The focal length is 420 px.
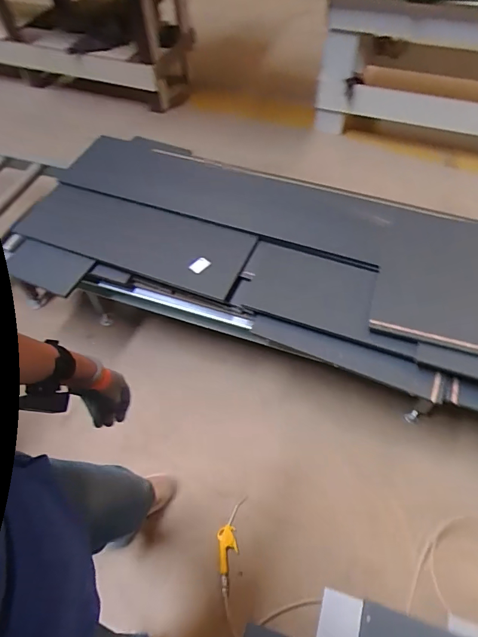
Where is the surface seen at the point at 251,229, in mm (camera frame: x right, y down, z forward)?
(47, -323, 1522)

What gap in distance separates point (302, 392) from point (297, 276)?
0.49m

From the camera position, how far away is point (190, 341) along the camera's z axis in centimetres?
174.6

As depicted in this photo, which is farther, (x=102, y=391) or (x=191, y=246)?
(x=191, y=246)

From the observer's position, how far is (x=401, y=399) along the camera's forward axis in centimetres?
156.1

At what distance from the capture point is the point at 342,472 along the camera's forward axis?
1.45 meters

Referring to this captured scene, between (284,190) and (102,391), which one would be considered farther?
(284,190)

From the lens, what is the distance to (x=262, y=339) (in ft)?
4.44

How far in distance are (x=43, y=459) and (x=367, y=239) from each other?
125.8 centimetres

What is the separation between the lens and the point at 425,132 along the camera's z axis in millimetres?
2386

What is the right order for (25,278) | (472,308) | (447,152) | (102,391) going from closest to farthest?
(102,391), (25,278), (472,308), (447,152)

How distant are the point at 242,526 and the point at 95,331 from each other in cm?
97.8

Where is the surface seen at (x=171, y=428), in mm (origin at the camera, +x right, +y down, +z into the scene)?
(-256, 413, 1575)

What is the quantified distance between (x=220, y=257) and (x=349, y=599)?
3.448ft

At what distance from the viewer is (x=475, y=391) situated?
3.962 ft

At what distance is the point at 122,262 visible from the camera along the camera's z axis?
4.834 ft

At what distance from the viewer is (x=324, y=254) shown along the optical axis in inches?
58.06

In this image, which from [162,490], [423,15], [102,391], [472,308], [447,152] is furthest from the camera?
[447,152]

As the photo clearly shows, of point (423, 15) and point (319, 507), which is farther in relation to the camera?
point (423, 15)

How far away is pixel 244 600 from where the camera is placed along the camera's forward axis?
118.7 centimetres

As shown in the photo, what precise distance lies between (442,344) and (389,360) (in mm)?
149

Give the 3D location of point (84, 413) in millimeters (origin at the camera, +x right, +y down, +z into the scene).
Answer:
(-579, 355, 1567)

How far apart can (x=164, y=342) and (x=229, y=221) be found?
57.3 centimetres
